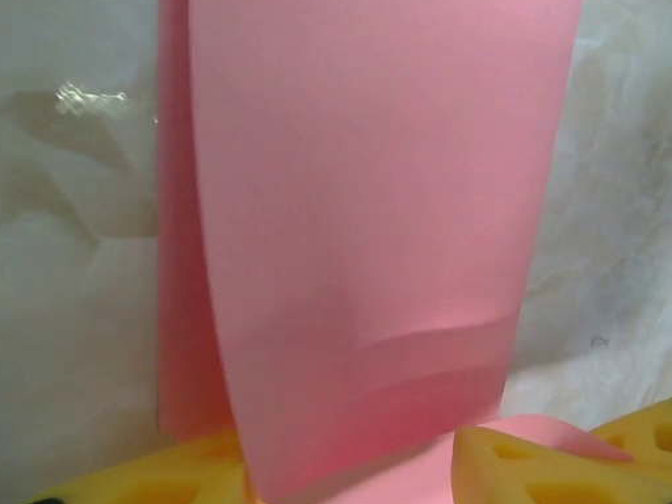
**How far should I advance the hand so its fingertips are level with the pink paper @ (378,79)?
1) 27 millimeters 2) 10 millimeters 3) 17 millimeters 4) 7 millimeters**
1

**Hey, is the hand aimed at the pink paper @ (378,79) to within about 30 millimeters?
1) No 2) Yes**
1

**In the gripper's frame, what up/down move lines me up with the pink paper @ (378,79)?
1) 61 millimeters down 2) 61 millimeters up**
2

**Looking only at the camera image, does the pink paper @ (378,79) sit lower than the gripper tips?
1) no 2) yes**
1

